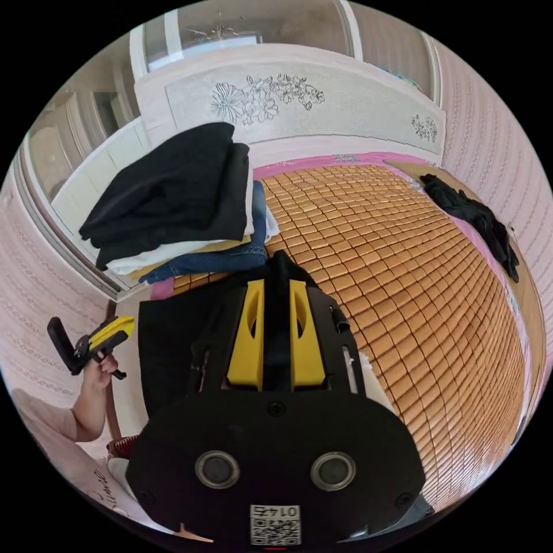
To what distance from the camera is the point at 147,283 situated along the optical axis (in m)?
0.297

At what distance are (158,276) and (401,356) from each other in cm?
45.0

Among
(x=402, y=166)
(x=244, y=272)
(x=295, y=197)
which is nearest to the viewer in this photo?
(x=244, y=272)

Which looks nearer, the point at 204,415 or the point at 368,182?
the point at 204,415

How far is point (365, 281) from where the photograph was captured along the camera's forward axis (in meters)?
0.243

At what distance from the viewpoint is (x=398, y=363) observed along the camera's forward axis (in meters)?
0.170

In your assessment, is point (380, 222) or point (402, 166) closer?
point (380, 222)

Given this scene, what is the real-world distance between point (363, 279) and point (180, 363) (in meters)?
0.314

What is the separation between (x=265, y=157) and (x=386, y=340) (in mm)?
768

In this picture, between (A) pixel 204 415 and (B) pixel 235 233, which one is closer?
(A) pixel 204 415

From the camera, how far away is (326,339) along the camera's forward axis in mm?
73

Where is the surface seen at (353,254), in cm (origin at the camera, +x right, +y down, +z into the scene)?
(14.1, -5.1, 27.4)

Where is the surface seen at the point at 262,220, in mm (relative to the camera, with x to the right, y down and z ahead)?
(-27, -115, 287)

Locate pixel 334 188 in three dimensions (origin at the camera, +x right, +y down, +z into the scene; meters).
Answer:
(0.169, -0.279, 0.412)

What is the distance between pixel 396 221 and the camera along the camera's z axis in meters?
0.318

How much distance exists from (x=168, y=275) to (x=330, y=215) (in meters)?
0.374

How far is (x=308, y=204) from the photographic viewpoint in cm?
37.2

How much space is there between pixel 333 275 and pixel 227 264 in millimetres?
175

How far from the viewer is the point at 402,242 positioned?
11.04 inches

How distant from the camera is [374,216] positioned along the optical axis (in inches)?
13.05

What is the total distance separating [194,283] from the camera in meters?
0.278

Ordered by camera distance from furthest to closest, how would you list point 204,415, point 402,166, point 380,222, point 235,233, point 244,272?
point 402,166
point 380,222
point 244,272
point 235,233
point 204,415

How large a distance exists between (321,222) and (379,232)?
0.132 metres
